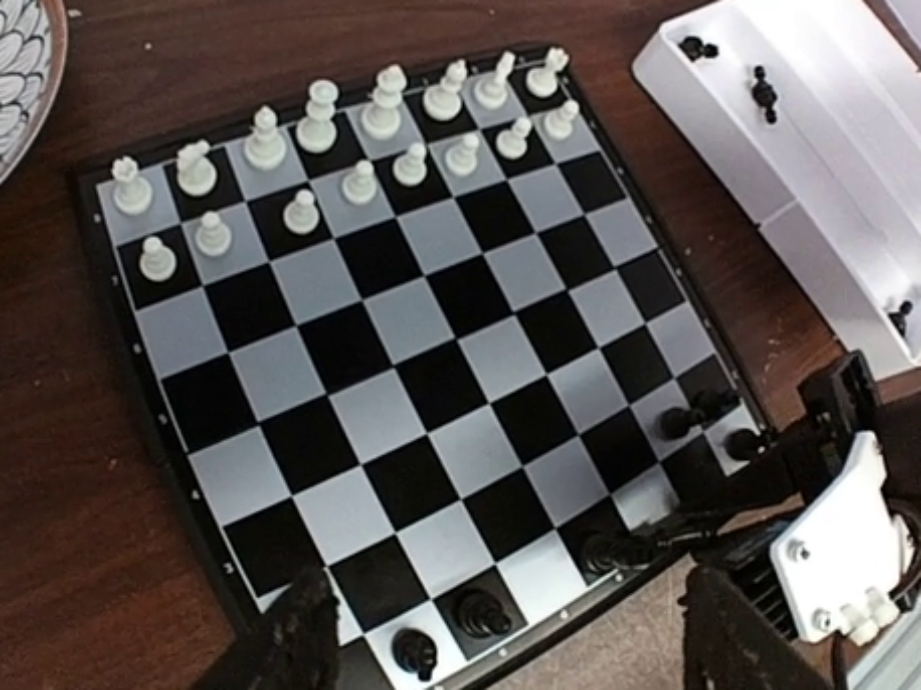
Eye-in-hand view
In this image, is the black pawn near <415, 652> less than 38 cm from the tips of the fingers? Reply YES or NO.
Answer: YES
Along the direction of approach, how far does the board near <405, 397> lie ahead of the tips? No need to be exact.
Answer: 17 cm ahead.
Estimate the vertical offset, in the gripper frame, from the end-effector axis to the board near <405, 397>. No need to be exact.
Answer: The gripper should go 8 cm down.
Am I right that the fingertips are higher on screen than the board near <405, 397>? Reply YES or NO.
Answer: NO.
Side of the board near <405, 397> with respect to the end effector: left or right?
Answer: Pretty sure it's left.
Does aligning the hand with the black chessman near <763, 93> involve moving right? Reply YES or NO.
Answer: YES
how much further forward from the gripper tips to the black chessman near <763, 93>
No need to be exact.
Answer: Roughly 40 cm.
